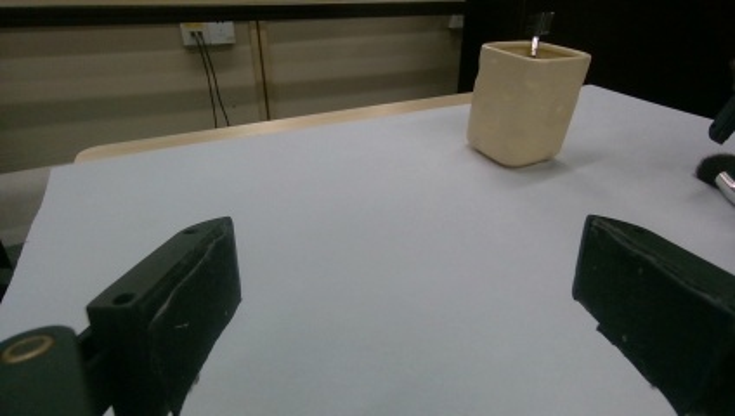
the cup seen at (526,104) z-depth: 35 cm
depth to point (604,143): 46 cm
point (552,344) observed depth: 21 cm
